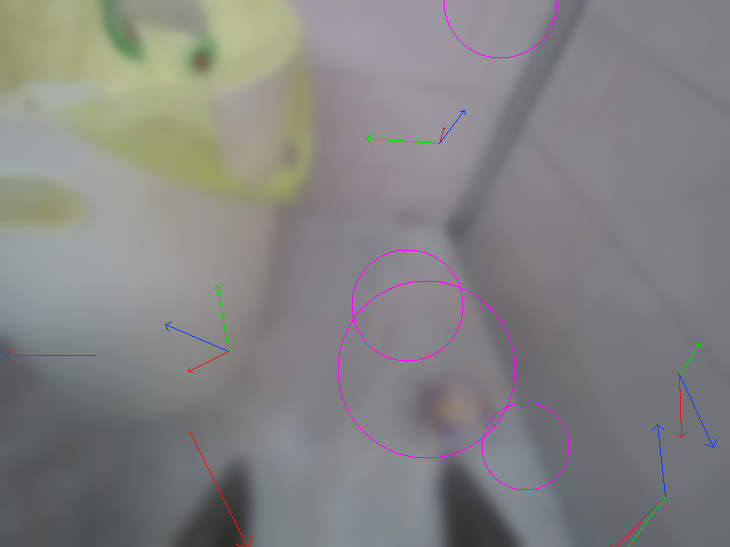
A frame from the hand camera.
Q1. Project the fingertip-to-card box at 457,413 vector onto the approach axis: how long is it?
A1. about 0.236 m

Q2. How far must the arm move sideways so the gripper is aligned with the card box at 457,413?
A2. 0.120 m right

